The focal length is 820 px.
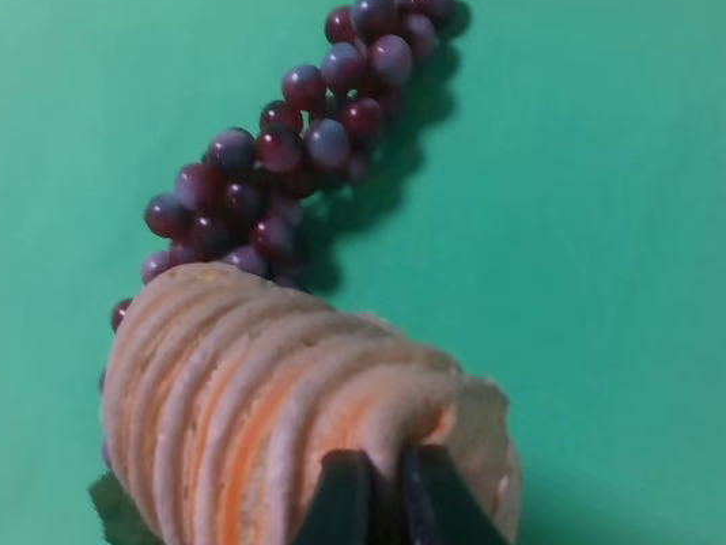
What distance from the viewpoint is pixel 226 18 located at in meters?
0.438

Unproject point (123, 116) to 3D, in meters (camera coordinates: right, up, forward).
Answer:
(-0.131, 0.085, 0.450)

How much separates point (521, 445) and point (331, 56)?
0.176 m

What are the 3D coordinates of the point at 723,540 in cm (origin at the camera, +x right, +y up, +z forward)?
(4.5, -3.3, 10.3)

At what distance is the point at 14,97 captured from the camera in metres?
0.495

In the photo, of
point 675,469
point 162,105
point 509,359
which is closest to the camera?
point 675,469

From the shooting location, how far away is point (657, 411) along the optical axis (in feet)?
0.912

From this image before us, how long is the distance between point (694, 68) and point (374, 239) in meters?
0.140

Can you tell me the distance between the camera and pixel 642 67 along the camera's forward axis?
0.321 metres

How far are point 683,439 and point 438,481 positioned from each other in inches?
8.17

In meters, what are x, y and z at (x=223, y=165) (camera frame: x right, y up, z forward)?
(-0.058, 0.045, 0.343)

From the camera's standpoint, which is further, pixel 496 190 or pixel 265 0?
pixel 265 0

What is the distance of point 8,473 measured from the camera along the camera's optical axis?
404mm

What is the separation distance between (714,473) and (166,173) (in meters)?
0.357

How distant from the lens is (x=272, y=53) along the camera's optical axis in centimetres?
41.6

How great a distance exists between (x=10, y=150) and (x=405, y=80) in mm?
257

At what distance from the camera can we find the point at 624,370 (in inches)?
11.30

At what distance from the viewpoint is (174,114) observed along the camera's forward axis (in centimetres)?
43.3

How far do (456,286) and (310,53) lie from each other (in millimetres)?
151

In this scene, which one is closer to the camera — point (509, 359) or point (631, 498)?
point (631, 498)

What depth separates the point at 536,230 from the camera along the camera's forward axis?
321 mm

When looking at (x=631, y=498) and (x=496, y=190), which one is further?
(x=496, y=190)

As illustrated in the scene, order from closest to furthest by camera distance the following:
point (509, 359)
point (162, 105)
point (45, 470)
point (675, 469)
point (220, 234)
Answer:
1. point (675, 469)
2. point (509, 359)
3. point (220, 234)
4. point (45, 470)
5. point (162, 105)
